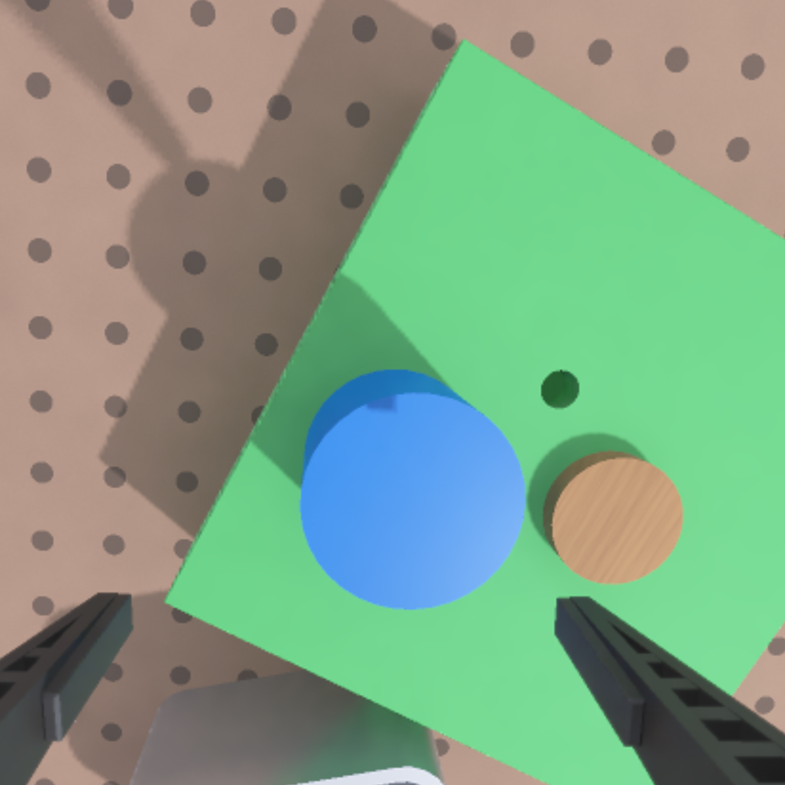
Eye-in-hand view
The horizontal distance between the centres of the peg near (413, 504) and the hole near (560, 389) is 54 mm.
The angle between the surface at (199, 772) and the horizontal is 90°.
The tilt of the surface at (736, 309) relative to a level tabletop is 0°.
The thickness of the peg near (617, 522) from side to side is 40 mm.
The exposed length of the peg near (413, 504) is 46 mm.
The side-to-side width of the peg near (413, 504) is 54 mm.
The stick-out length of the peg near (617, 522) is 9 mm.
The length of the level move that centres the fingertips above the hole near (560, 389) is 73 mm.
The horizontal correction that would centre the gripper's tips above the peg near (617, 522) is 87 mm.
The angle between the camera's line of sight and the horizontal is 79°.
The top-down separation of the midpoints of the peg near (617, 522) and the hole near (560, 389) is 43 mm.
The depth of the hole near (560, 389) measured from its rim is 14 mm.
